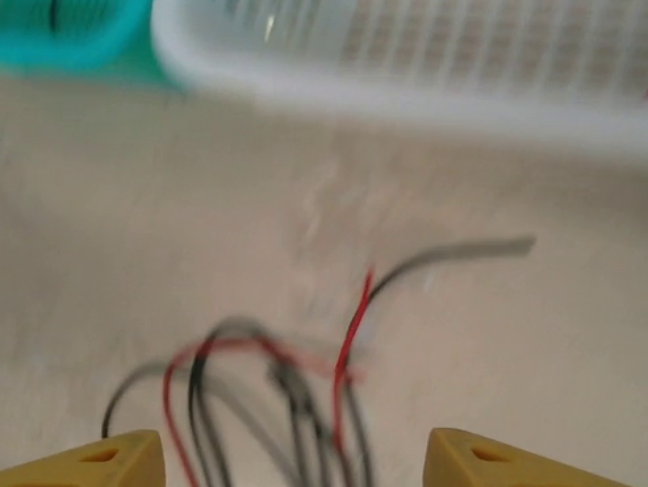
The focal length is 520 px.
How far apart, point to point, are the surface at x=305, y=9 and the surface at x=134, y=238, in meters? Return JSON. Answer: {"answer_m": 0.173}
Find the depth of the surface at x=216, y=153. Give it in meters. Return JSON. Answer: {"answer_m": 0.323}
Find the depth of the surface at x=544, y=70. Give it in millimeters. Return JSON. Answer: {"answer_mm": 266}
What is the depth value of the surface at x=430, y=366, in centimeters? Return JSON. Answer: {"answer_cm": 26.0}
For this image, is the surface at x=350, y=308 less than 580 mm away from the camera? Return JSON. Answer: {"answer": true}
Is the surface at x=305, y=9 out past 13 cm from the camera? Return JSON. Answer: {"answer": true}
